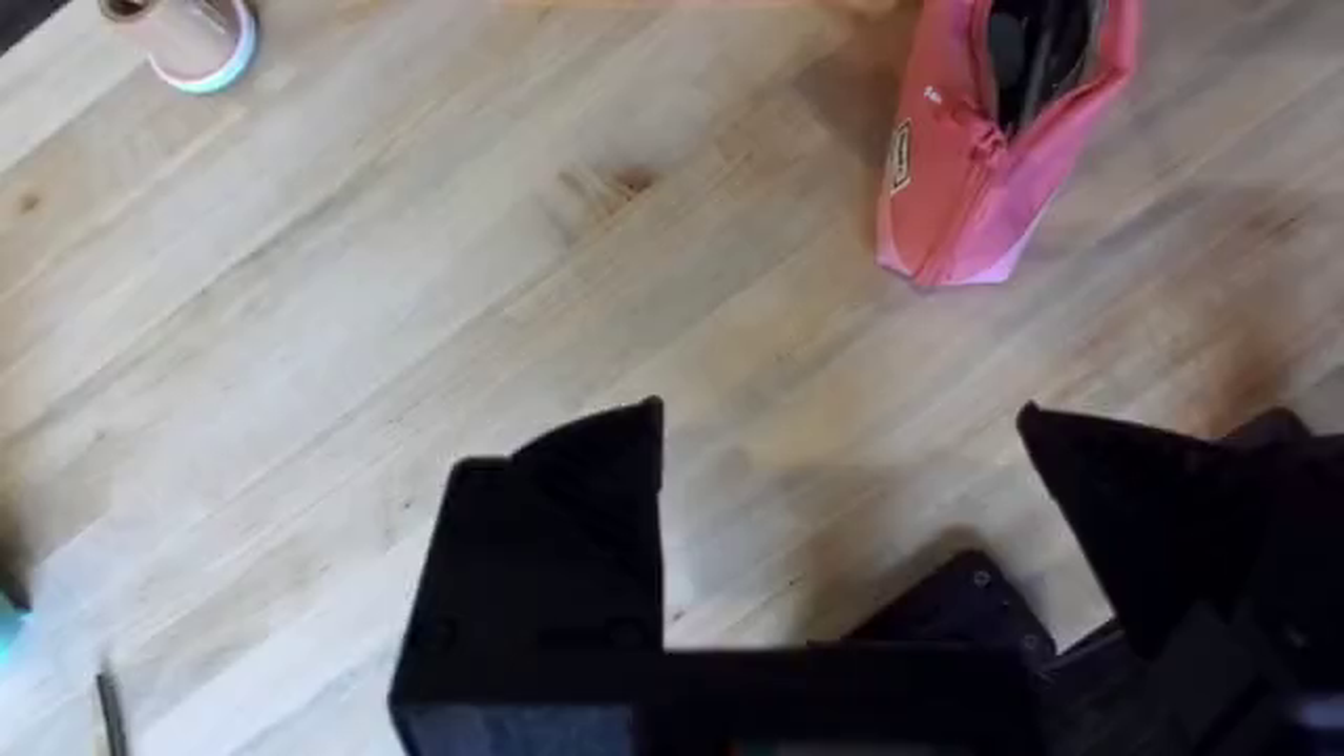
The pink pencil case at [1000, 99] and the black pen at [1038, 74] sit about 0.022 metres from each other.
